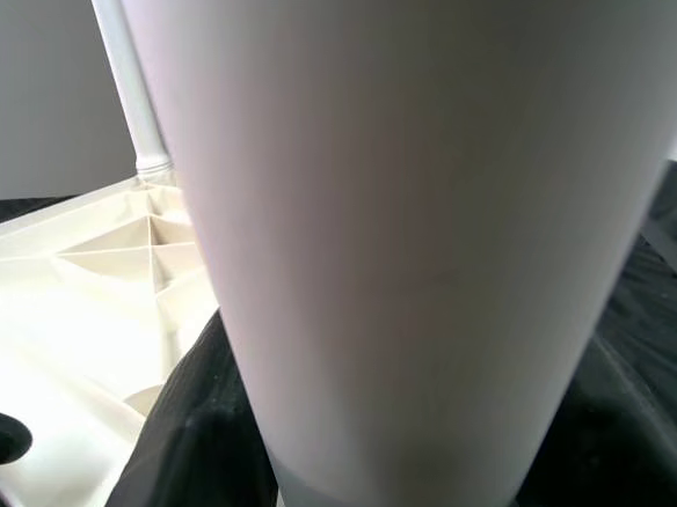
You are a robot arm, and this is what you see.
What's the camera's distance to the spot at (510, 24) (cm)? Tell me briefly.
In this image, the depth of the spot at (510, 24) is roughly 3.7 cm.
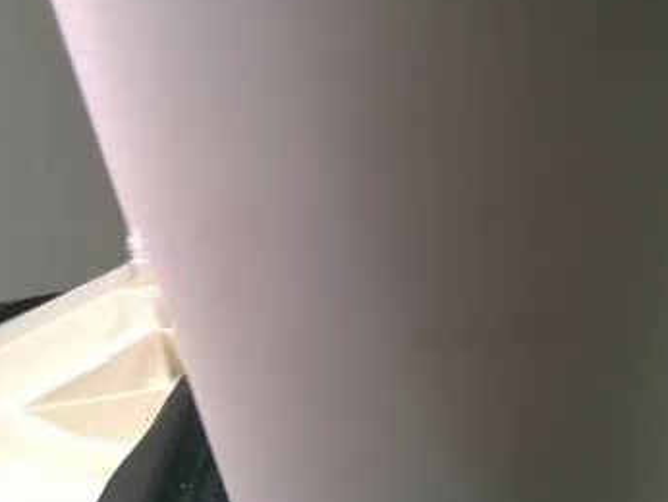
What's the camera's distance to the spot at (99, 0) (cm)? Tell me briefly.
In this image, the depth of the spot at (99, 0) is roughly 4.7 cm.
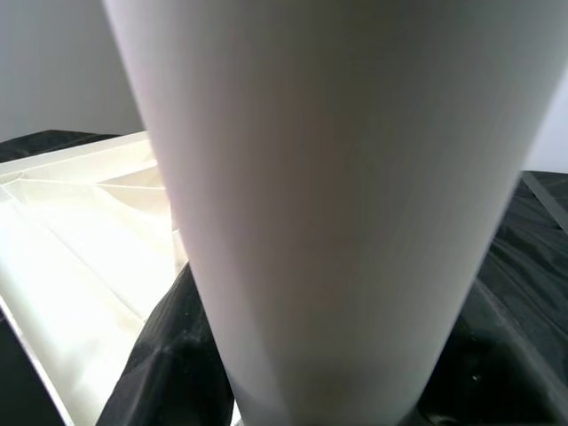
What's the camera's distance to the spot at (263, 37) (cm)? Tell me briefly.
In this image, the depth of the spot at (263, 37) is roughly 3.7 cm.
